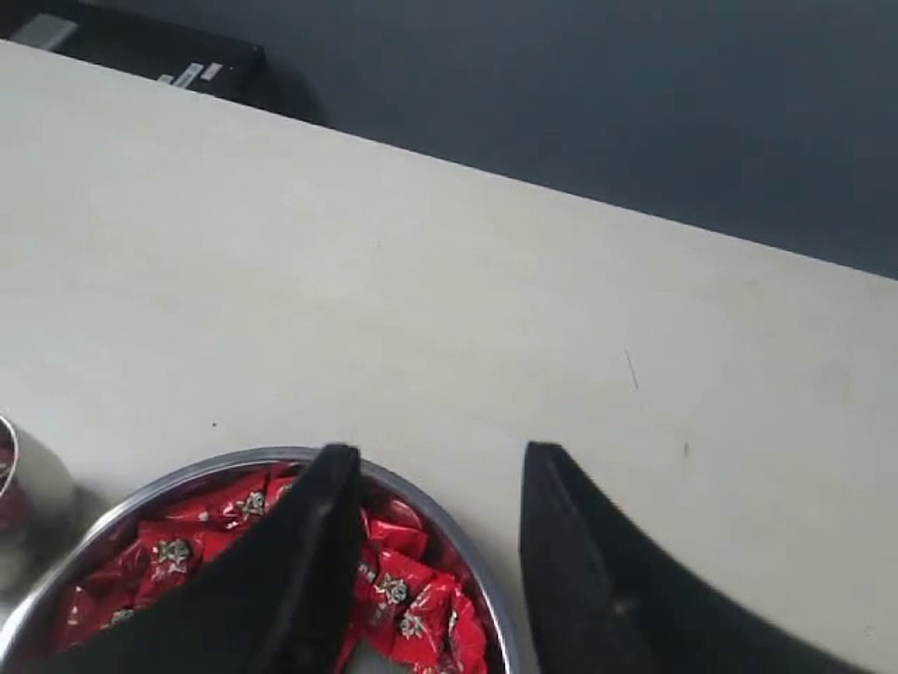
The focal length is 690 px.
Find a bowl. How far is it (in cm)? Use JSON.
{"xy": [453, 553], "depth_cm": 33.2}
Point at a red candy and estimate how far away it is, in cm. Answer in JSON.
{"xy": [425, 618], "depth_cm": 32.9}
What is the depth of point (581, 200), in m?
0.523
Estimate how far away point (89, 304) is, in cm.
45.9
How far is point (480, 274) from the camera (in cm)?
47.9
